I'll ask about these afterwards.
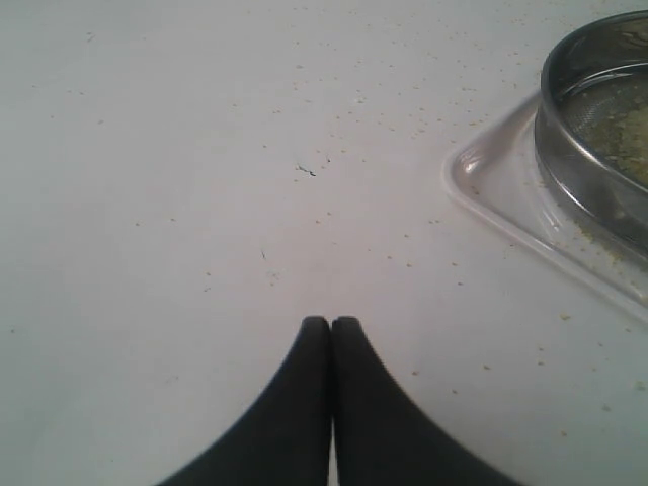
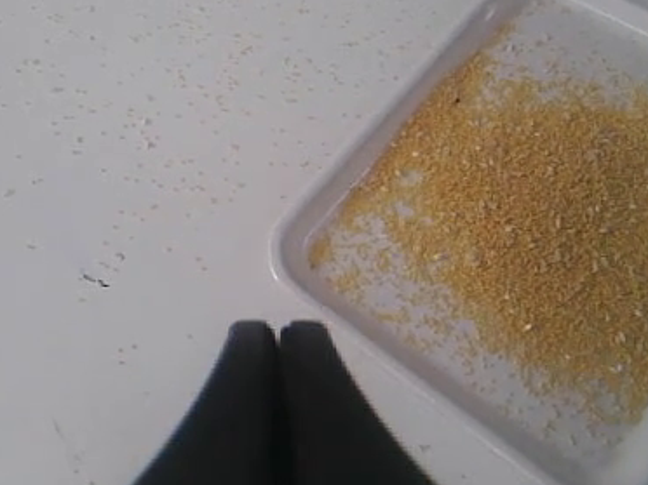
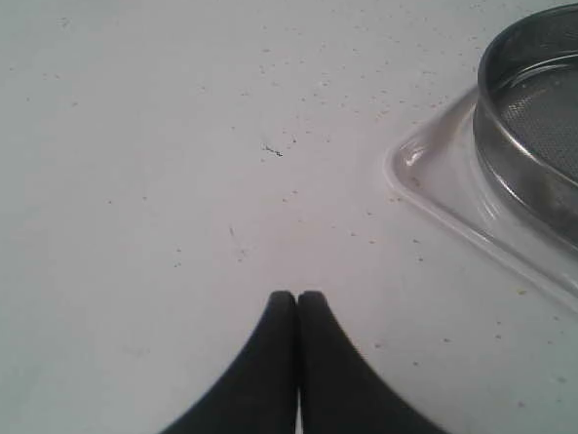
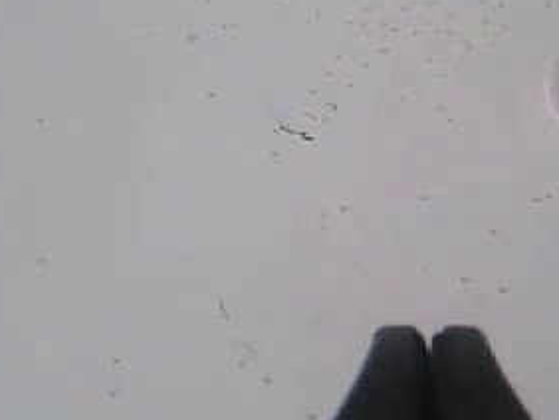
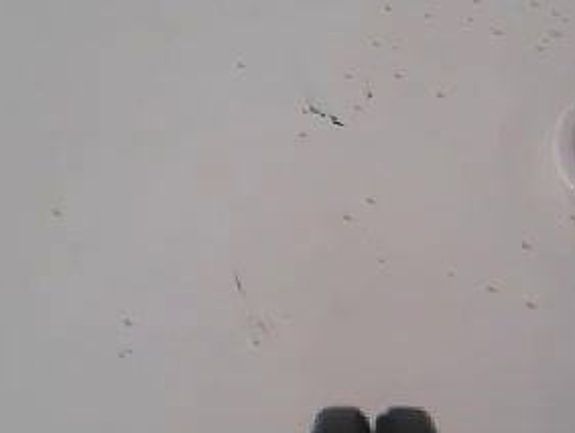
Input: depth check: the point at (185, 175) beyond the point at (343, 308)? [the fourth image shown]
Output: yes
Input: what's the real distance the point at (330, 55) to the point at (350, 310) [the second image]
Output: It's about 153 millimetres.
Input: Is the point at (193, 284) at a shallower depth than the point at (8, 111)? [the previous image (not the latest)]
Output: yes
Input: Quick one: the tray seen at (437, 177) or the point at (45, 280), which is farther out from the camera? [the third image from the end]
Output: the tray seen at (437, 177)
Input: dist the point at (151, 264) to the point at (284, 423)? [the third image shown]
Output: 206 millimetres or so.
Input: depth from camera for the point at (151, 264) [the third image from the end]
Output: The camera is 260 millimetres from the point at (151, 264).
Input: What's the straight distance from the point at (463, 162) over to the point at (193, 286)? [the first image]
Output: Approximately 179 millimetres.
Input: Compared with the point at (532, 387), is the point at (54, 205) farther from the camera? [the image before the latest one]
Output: yes
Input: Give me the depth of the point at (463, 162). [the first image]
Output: Somewhere near 313 millimetres.
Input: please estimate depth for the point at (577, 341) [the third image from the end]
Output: 229 millimetres or so.
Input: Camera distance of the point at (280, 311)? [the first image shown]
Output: Roughly 249 millimetres from the viewpoint.
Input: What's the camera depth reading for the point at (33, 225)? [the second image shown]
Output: Roughly 418 millimetres from the viewpoint.
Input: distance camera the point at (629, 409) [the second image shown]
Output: Somewhere near 389 millimetres.
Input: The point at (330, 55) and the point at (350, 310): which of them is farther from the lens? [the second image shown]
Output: The point at (330, 55), it's more distant.
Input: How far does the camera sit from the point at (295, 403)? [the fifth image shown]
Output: Looks like 248 millimetres.
